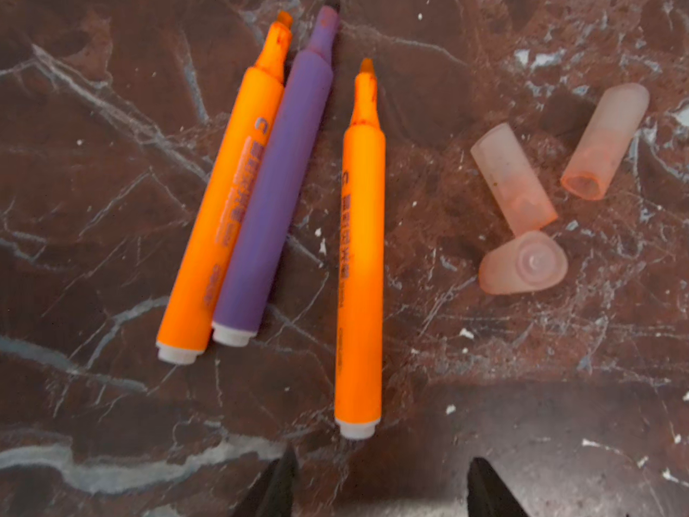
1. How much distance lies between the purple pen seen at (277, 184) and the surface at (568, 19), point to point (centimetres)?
roughly 12.8 centimetres
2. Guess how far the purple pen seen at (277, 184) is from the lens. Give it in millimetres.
roughly 131 millimetres
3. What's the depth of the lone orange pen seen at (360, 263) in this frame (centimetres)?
roughly 12.3 centimetres
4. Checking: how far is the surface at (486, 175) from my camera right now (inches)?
roughly 5.0 inches
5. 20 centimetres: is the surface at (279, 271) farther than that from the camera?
no
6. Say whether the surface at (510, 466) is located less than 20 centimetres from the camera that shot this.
yes
